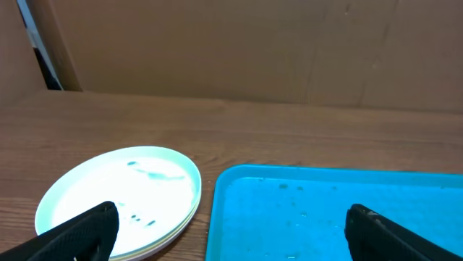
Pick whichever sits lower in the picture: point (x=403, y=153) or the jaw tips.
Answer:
the jaw tips
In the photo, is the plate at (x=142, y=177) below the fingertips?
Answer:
no
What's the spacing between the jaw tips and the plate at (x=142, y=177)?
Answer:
27.5 centimeters
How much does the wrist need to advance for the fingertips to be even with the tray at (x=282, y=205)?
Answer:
16.4 centimeters
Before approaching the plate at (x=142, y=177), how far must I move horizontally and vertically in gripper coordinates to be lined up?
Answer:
left by 12.9 centimeters, then down by 13.5 centimeters
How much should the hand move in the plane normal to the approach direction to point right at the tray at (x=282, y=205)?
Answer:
right by 6.6 centimeters, then down by 15.1 centimeters
